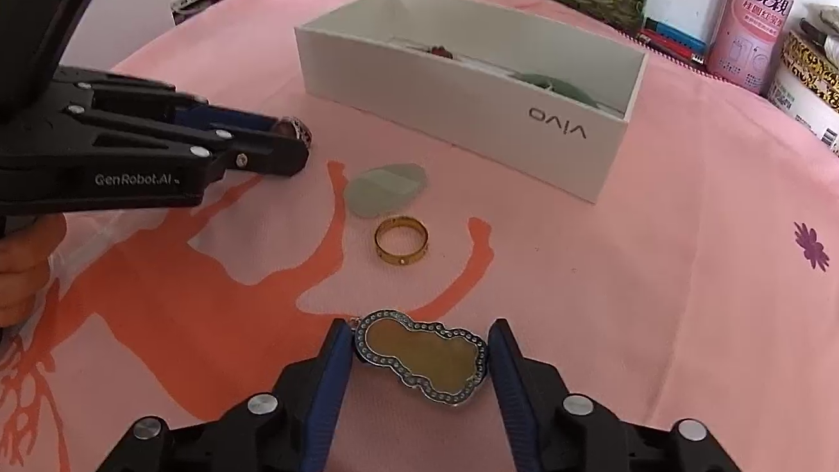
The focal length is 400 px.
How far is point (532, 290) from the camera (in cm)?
14.2
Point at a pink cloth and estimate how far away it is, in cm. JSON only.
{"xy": [730, 286], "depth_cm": 13.6}
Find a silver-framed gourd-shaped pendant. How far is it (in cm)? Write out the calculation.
Location: (434, 358)
Opposite edges: (408, 387), (426, 322)
Apparent span = sqrt((426 - 408)**2 + (387 - 322)**2) = 67 px
True span ~ 2.2 cm
Depth = focal length * true span / apparent span = 400 * 2.2 / 67 = 13.1 cm
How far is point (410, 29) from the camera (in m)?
0.265
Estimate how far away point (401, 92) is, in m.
0.190
